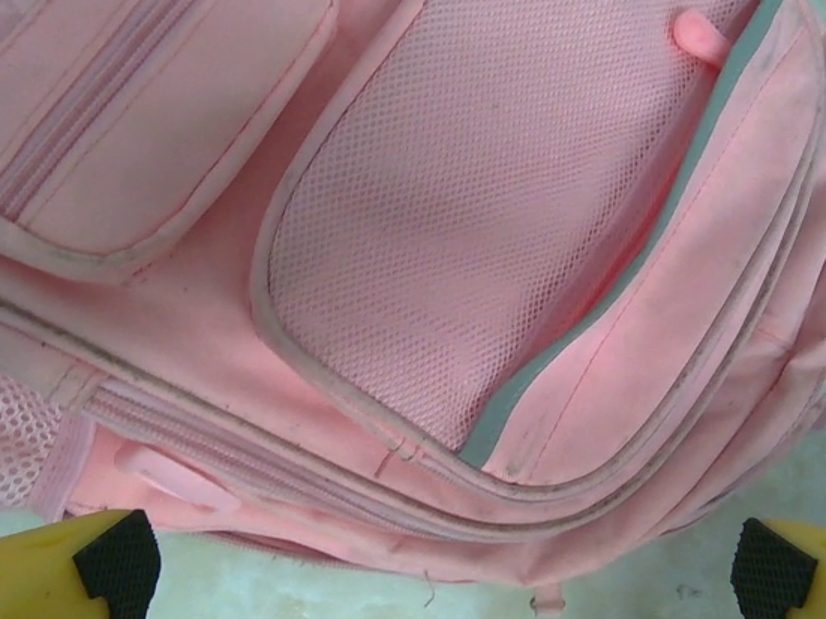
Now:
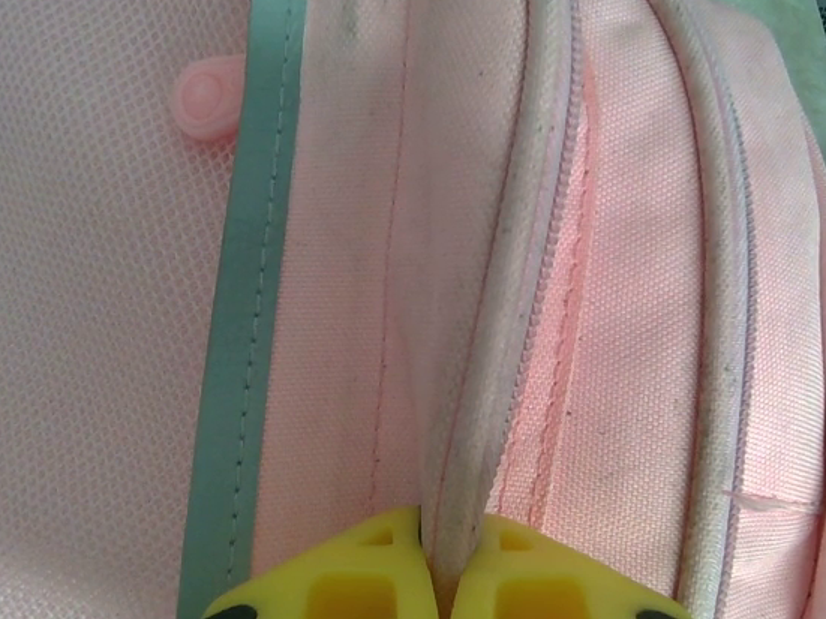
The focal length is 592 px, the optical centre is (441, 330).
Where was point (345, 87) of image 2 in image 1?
out of view
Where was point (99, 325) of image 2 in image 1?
out of view
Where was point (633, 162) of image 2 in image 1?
out of view
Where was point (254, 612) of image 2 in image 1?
on the gripper
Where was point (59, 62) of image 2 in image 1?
out of view
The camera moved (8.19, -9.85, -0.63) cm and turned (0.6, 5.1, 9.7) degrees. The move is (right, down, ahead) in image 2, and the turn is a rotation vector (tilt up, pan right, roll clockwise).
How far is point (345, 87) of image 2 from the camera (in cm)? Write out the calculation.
Match in image 1: out of view, so can't triangulate
Depth by eye ≈ 11.9 cm
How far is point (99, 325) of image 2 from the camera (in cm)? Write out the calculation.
Match in image 1: out of view, so can't triangulate
Depth by eye ≈ 12.9 cm
